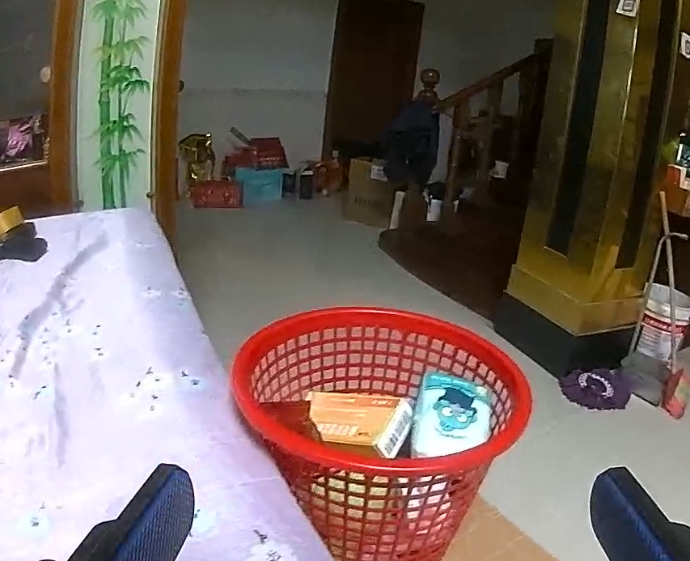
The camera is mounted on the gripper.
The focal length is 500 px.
- camera to the spot at pixel (112, 297) distance pls
In metres, please. Just the number.
= 0.49
- Measure the spot at pixel (280, 539) to the spot at pixel (112, 297), straight line. In metres, please. Just the number.
= 0.36
- Relative to the camera, is the spot at pixel (280, 539) farther off than the spot at pixel (317, 206)? Answer yes or no.
= no
- Is the spot at pixel (627, 6) out past 0.6 m from the camera? Answer yes or no.
= yes
- Compute the depth of the spot at pixel (507, 535) in camera coordinates. In metres, please. Just the number.
= 0.41
- how far is it the spot at pixel (317, 206) to the spot at pixel (225, 299)
In metres, please. Just the number.
= 2.04
- Compute the depth of the spot at pixel (423, 226) in camera coordinates. In metres, please. Just the number.
= 3.29
- If I'm looking through this camera, how far away is the spot at pixel (225, 299) in metres? Just the number.
= 2.43
